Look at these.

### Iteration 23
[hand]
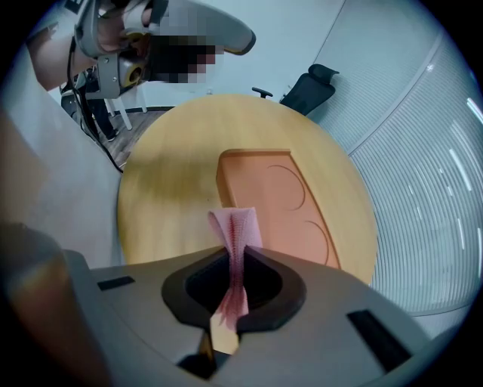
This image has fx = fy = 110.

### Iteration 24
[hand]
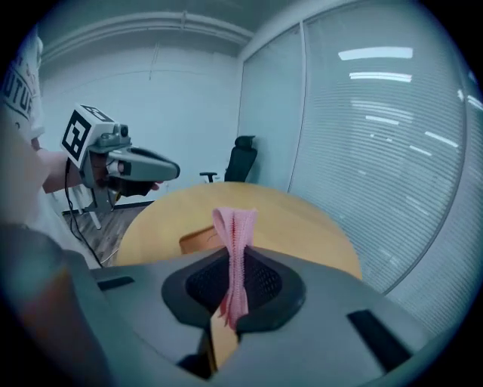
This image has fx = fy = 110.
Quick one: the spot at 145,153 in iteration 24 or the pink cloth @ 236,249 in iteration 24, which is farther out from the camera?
spot at 145,153 in iteration 24

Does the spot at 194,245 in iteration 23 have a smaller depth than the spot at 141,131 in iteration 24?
yes

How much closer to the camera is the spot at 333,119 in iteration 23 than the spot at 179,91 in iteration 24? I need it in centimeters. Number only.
52.0

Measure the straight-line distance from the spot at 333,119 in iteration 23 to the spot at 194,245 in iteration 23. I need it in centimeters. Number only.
127.7

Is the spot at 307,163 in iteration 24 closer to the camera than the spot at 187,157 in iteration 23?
no

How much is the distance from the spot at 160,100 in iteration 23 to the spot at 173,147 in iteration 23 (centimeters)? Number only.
204.6

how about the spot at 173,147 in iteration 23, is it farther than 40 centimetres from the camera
no

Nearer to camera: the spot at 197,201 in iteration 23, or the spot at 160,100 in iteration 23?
spot at 197,201 in iteration 23

